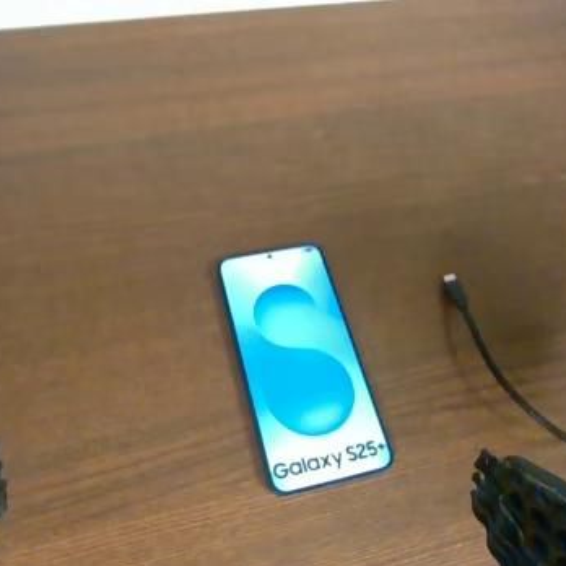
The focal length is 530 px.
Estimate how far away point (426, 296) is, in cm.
37.6
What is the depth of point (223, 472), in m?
0.307
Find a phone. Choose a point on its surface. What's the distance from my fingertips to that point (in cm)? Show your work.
Where the fingertips would meet: pixel (244, 480), depth ≈ 9.5 cm
Phone: pixel (319, 423), depth ≈ 31.7 cm
Ahead = object depth - fingertip depth = 31.7 - 9.5 = 22.2 cm
Right of the fingertips ≈ 4.3 cm
Down from the fingertips ≈ 4.4 cm
Total distance = sqrt(ahead^2 + right^2 + down^2) = sqrt(22.2^2 + 4.3^2 + 4.4^2) = 23.0 cm
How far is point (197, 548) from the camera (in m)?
0.287
